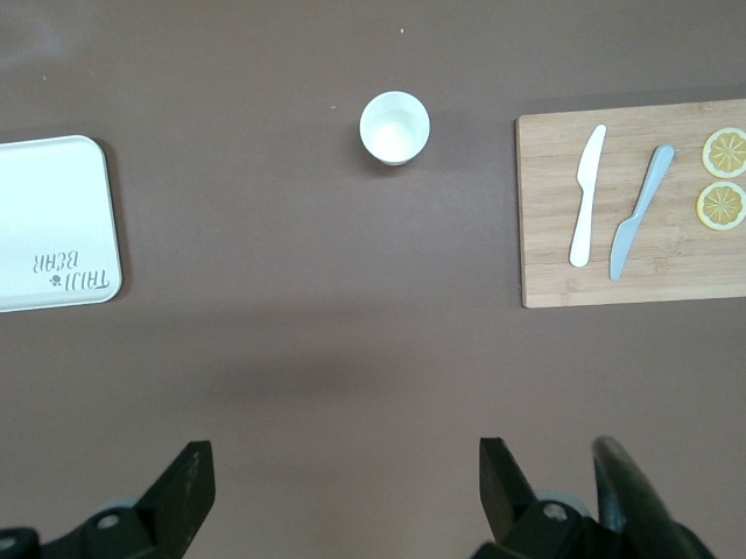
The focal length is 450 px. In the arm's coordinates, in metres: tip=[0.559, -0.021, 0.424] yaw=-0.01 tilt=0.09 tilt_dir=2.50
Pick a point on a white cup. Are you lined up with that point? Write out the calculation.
White cup: at (394, 121)
Going straight down, the gripper lands at: (387, 305)
Offset right in the image ~ 0.012 m
Offset up in the image ~ 0.221 m
Image right, in the arm's axes = (cos(yaw), sin(yaw)) = (cos(-0.01), sin(-0.01)) = (1.000, -0.010)
Image up, in the arm's axes = (-sin(yaw), cos(yaw)) = (0.010, 1.000)
Move = offset right * image right + offset up * image up = 0.012 * (1.000, -0.010) + 0.221 * (0.010, 1.000) = (0.014, 0.221) m
New position = tip + move = (0.559, -0.021) + (0.014, 0.221) = (0.573, 0.200) m
Length of the move = sqrt(0.014**2 + 0.221**2) = 0.221 m
Lined up (within 0.02 m)? 0.221 >= 0.02, so no
